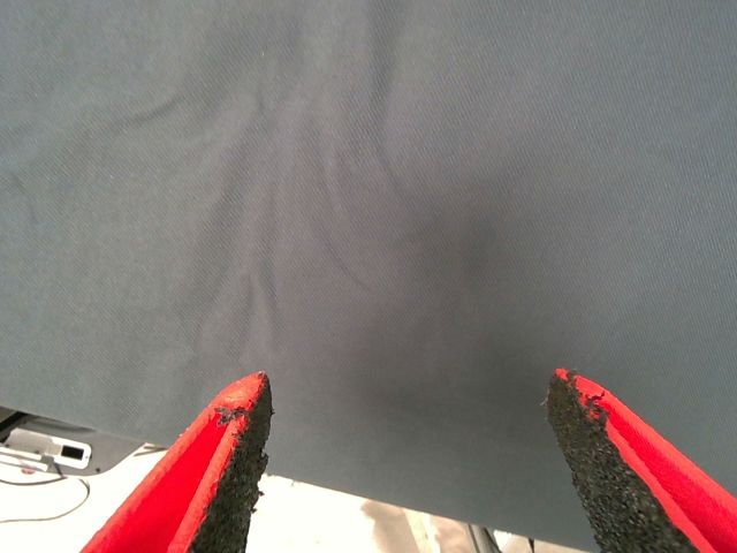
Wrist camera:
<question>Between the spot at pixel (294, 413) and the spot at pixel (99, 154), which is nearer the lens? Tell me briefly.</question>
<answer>Going with the spot at pixel (99, 154).</answer>
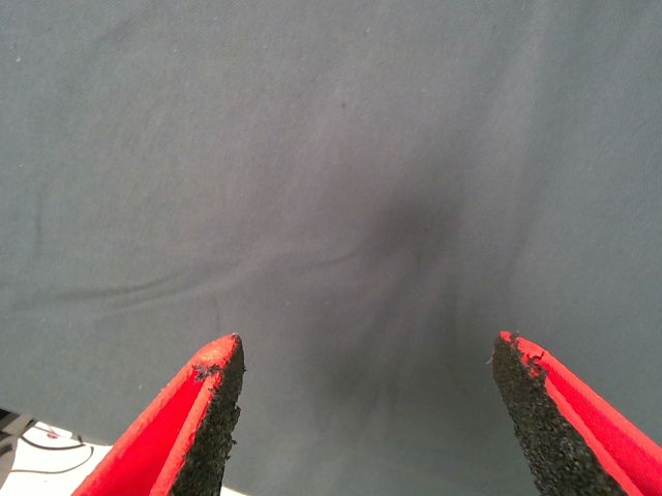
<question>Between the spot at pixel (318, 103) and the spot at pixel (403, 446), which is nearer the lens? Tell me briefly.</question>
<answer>Going with the spot at pixel (318, 103).</answer>
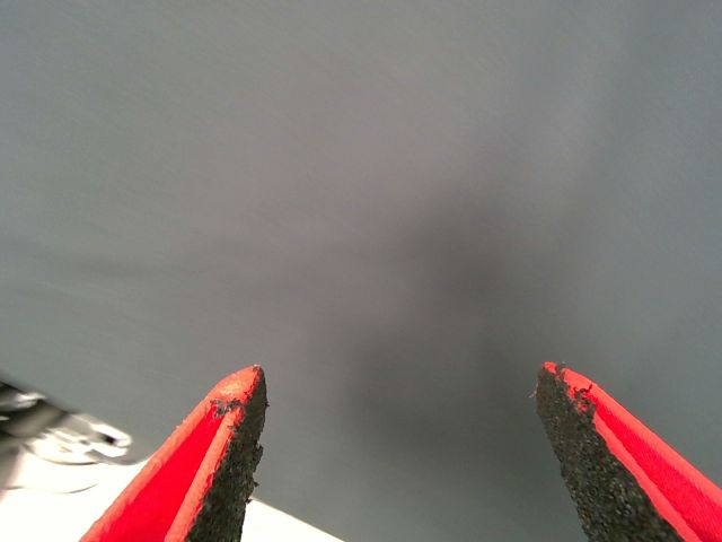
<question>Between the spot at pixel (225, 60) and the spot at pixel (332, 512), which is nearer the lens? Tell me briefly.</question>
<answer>Going with the spot at pixel (225, 60).</answer>
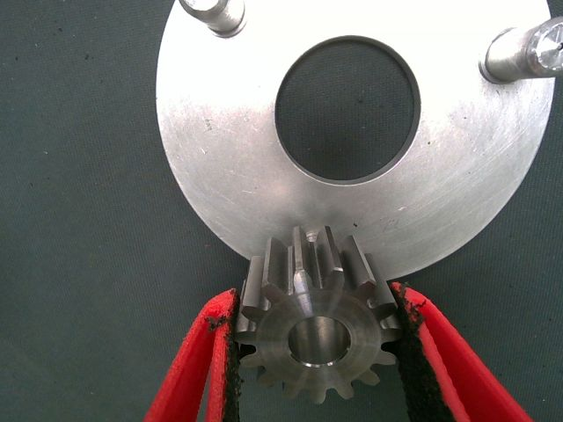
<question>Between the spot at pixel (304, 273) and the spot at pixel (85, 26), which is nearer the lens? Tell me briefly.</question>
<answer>Going with the spot at pixel (304, 273).</answer>
